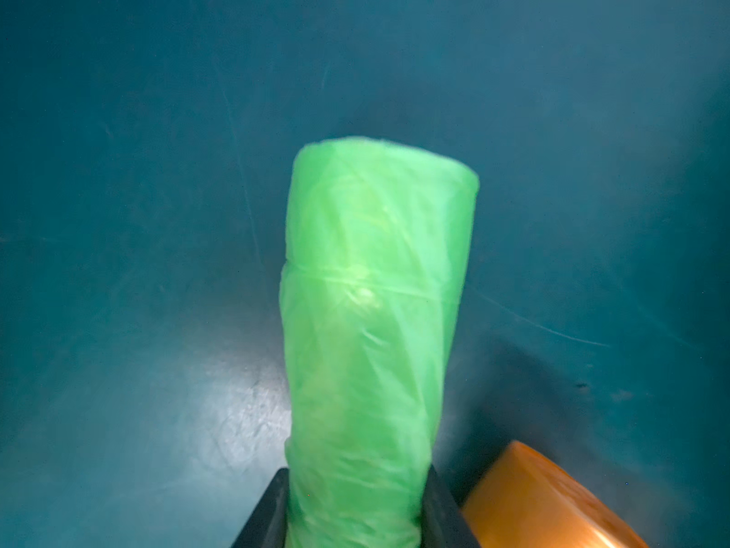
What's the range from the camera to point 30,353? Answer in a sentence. The range from the camera to point 30,353 is 0.114 m.
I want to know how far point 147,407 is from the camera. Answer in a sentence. Point 147,407 is at a depth of 0.116 m.
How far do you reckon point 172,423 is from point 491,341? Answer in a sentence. The distance from point 172,423 to point 491,341 is 0.129 m.
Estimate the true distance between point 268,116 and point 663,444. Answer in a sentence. From point 268,116 to point 663,444 it is 0.187 m.
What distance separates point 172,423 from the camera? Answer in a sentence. Point 172,423 is at a depth of 0.117 m.
